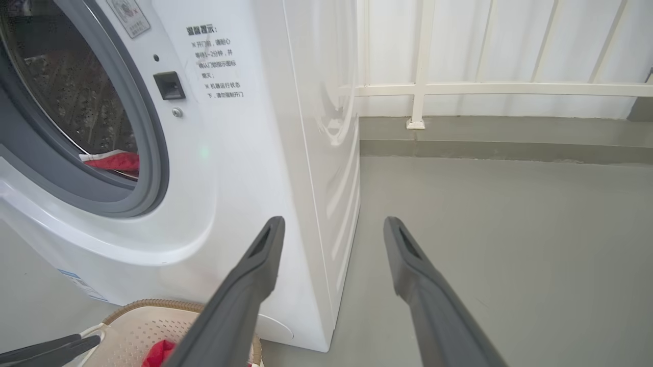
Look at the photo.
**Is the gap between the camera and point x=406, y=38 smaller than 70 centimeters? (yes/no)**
no

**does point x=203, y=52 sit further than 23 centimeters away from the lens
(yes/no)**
no

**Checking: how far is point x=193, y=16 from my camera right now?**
It's 15.6 centimeters away.

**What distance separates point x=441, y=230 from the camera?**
Maybe 70.5 centimeters.

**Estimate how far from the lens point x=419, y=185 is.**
Looks like 88.6 centimeters.

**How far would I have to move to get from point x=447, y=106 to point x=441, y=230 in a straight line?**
Just about 72.0 centimeters.

